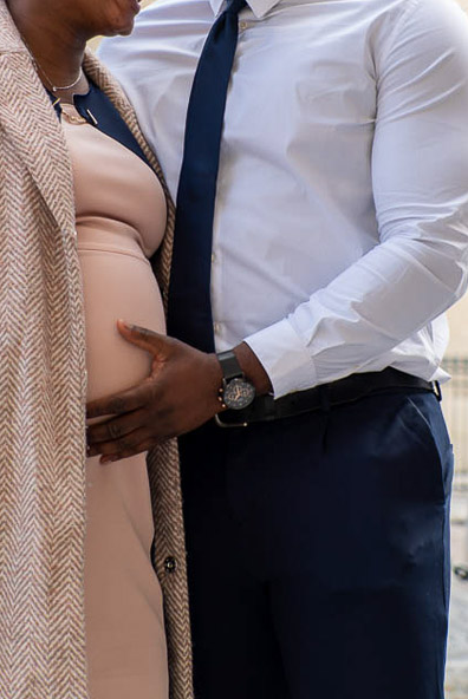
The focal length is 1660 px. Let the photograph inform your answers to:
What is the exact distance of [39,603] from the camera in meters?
2.70

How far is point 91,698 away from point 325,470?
58cm

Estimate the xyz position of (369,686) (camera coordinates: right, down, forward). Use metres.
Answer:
(0.24, 0.59, 2.99)

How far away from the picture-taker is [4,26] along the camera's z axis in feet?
9.75

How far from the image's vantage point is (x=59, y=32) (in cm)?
306

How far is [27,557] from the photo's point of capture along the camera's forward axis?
2.72 metres

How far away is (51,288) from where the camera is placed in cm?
280

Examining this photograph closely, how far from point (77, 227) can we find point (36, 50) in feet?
1.29

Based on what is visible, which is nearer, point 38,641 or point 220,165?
point 38,641

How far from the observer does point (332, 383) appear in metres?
3.05

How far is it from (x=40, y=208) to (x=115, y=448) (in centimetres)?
43

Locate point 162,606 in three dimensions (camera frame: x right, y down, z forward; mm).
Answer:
(-128, 457, 3012)

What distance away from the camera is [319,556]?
3018mm

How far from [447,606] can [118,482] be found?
0.67 m

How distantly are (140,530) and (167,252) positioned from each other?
1.81 ft

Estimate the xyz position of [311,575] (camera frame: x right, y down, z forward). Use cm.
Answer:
(14, 40, 303)

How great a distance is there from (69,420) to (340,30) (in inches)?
36.7

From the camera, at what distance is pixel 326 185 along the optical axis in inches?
122

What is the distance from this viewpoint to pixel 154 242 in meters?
3.12
